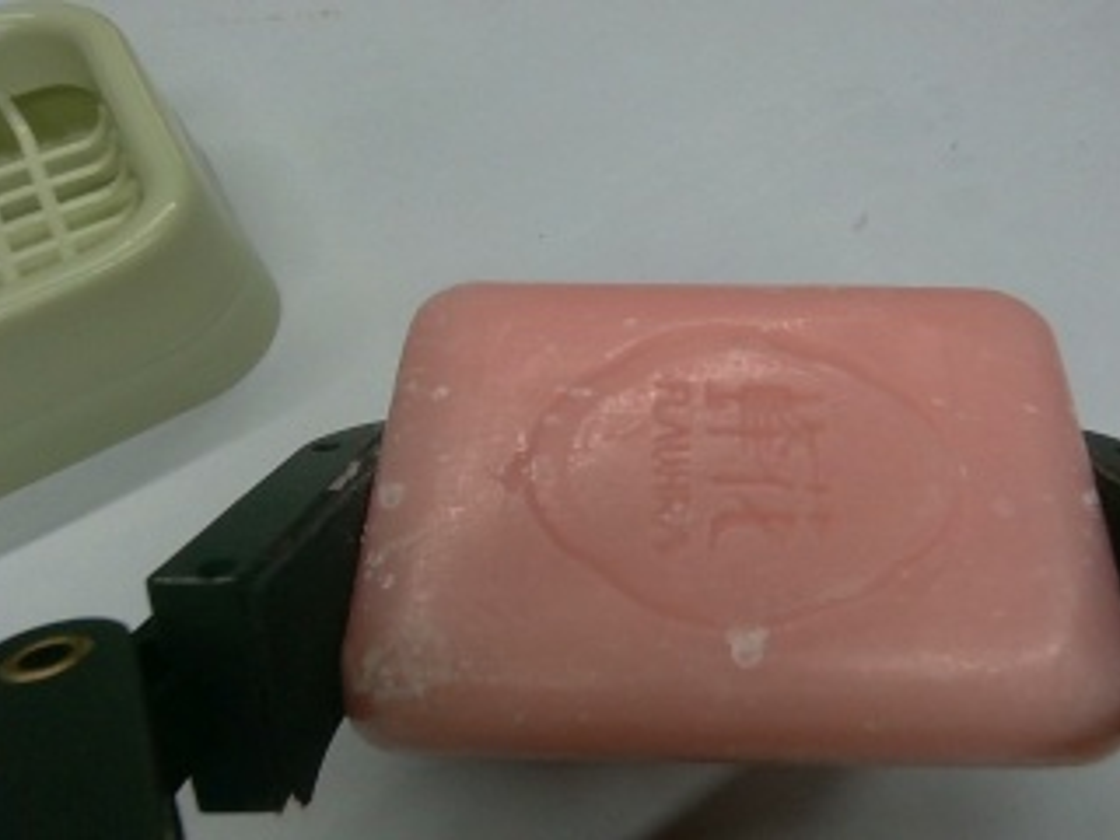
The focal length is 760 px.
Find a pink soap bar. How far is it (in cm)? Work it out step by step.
Position in the image: (736, 547)
Opposite edges: (370, 519), (1102, 527)
Size in pixels = √((1102 - 370)² + (527 - 519)²) = 732 px
Real size ≈ 7.2 cm
Distance from the camera = focal length × real size / size in pixels = 760 × 7.2 / 732 = 7.5 cm
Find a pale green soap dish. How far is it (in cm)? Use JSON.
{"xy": [89, 295], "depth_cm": 11.6}
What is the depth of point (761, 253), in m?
0.16
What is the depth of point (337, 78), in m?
0.19
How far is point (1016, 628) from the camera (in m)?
0.07
